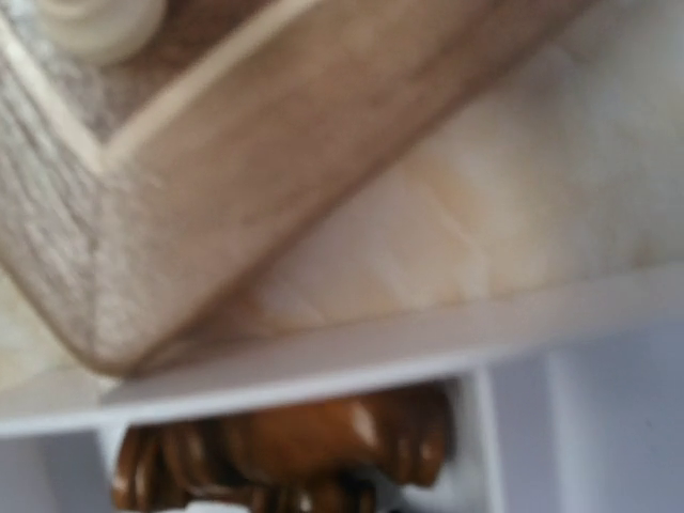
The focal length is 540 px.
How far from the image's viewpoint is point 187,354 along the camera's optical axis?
0.290 ft

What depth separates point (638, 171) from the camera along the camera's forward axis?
0.091m

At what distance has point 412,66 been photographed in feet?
0.218

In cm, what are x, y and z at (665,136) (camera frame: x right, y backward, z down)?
(6.1, -9.0, -2.2)

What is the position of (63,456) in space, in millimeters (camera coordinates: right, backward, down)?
(-49, -88, 36)

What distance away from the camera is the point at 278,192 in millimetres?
67

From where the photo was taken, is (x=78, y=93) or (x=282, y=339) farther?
(x=282, y=339)

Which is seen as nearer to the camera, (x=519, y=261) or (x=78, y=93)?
(x=78, y=93)

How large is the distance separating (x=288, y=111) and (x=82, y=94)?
0.090 feet

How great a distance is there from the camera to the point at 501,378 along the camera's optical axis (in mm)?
92

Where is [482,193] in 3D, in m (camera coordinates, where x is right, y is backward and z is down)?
(0.025, -0.091, -0.011)

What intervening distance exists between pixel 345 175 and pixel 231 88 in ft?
0.059

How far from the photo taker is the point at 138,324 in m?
0.069

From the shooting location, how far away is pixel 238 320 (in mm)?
93

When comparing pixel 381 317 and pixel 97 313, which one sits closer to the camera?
pixel 97 313

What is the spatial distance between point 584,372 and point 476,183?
3.9 cm

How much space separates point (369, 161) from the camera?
0.225 feet

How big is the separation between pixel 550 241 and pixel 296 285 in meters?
0.045

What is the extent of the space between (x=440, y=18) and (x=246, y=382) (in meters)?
0.052

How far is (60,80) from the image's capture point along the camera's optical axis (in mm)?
66

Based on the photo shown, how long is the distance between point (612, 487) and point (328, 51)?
0.307 feet
